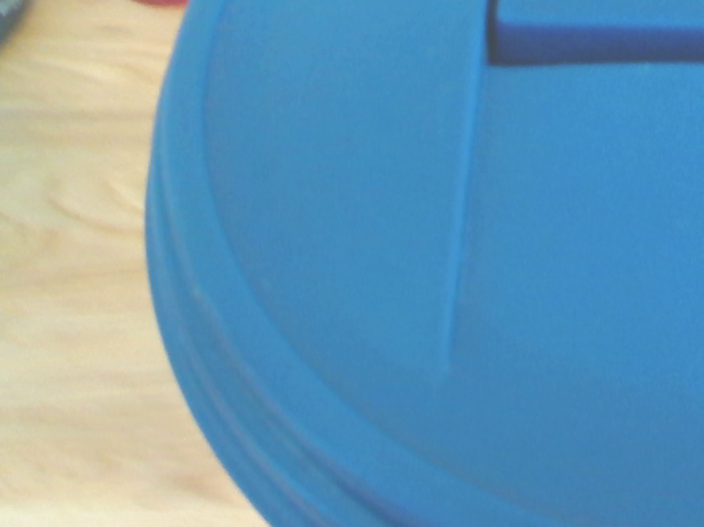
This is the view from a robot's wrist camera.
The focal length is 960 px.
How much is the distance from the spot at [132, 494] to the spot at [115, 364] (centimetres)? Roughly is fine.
7 centimetres
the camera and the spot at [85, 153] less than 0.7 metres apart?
yep
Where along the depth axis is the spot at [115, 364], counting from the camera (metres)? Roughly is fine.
0.46 metres
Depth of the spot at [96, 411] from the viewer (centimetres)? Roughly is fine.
45 centimetres
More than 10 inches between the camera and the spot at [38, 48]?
yep
